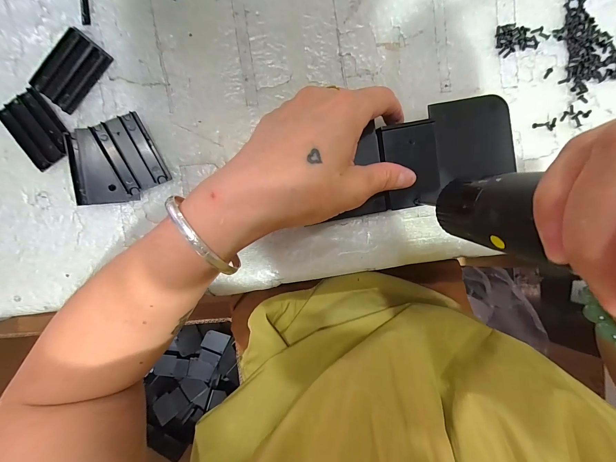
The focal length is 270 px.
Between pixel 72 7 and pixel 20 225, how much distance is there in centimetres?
17.5

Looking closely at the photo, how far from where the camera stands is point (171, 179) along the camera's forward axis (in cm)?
22.1

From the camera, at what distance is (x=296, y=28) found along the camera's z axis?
0.213m

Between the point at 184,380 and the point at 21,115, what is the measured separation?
0.883m

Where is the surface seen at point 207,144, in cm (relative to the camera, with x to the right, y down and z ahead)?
(-8.0, -6.9, 22.0)

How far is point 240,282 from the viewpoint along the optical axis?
231 mm

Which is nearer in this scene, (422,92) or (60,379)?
(60,379)

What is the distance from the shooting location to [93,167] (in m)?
0.206

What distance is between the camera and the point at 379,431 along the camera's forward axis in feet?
0.455

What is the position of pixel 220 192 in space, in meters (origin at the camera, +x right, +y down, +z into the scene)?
(-0.044, -0.019, 0.139)

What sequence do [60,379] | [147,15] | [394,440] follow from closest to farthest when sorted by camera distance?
1. [394,440]
2. [60,379]
3. [147,15]

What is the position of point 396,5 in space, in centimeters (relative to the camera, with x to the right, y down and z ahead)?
(6.9, -17.6, 21.4)

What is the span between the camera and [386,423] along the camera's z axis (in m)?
0.141

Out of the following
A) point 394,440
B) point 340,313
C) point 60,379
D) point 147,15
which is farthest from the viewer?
point 340,313

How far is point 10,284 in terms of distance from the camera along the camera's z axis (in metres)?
0.225

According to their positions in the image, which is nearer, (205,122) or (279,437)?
(279,437)

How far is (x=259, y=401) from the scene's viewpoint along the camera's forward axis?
0.802 feet

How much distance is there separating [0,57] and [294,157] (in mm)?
256

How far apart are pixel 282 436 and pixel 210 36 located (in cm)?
27.8

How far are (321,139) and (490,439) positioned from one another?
0.561 ft

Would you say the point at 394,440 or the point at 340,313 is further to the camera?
the point at 340,313

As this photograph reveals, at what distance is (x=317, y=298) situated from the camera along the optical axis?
12.38 inches

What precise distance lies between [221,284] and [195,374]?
0.809m
